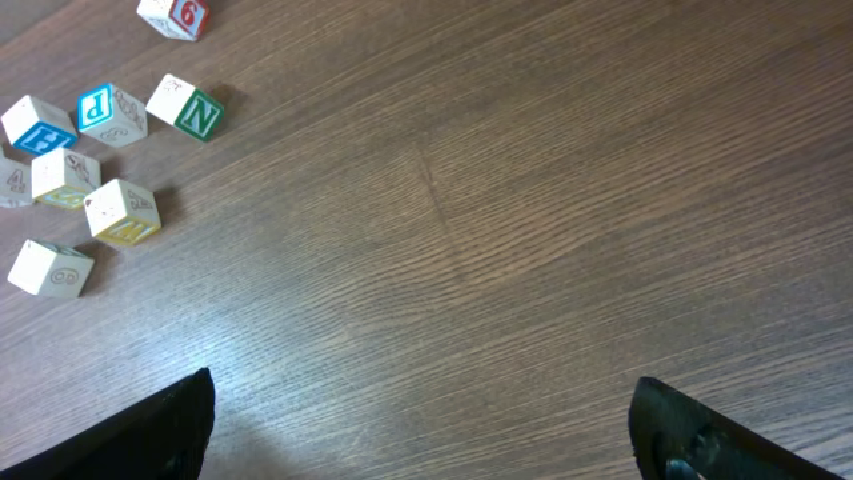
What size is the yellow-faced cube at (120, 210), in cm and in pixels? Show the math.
True size ≈ 4.4 cm
Edges: (111, 182), (132, 244)
Size in the image = √((132 - 111)² + (244 - 182)²) = 65 px
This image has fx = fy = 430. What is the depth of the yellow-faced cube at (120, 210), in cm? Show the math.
Distance = focal length · true size / size in the image = 430 · 4.4 / 65 = 29.1 cm
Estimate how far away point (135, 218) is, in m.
0.28
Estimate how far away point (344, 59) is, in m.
0.30
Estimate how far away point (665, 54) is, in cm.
24.3
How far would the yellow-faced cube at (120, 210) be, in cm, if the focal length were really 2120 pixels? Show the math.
Distance = focal length · true size / size in the image = 2120 · 4.4 / 65 = 143.5 cm
